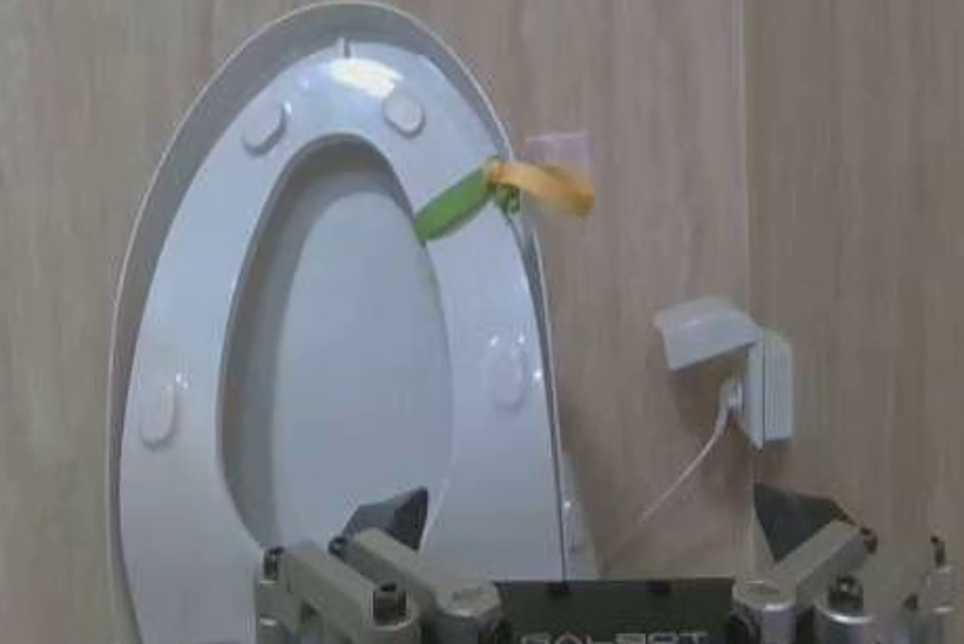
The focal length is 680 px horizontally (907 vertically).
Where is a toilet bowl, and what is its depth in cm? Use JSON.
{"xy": [317, 363], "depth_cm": 63.3}
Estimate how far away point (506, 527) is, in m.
0.568
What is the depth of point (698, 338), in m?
0.822
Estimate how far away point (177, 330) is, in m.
0.578
